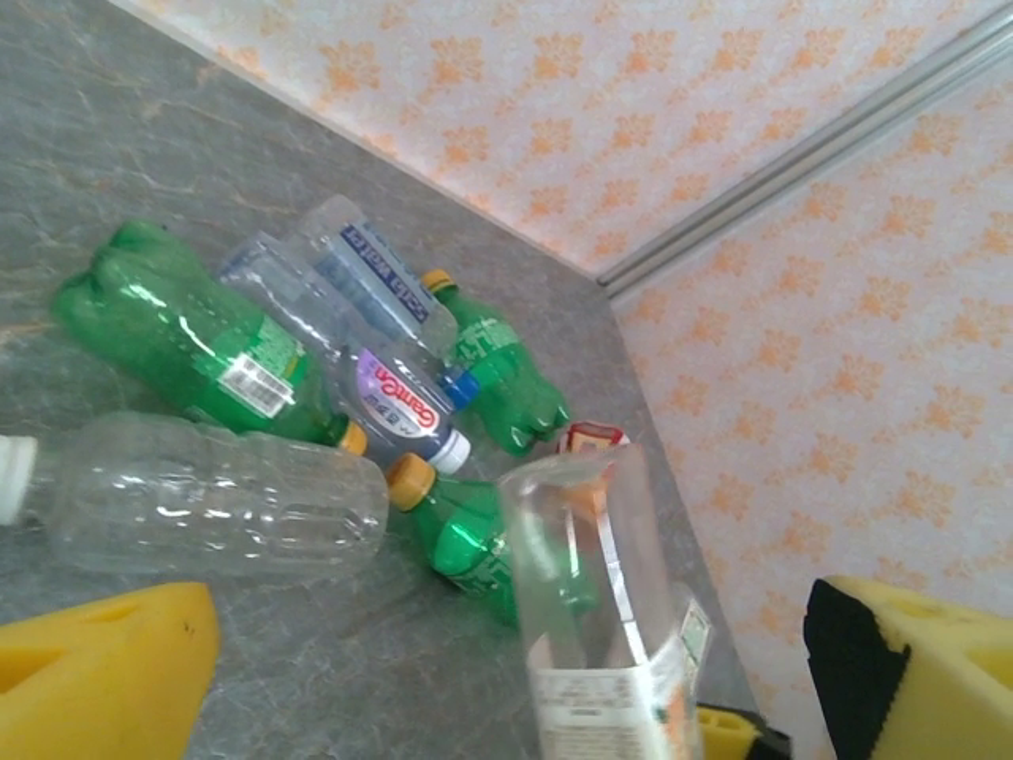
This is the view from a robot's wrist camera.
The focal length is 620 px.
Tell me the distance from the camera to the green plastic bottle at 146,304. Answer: 263mm
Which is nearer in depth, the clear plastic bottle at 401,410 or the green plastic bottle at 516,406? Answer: the clear plastic bottle
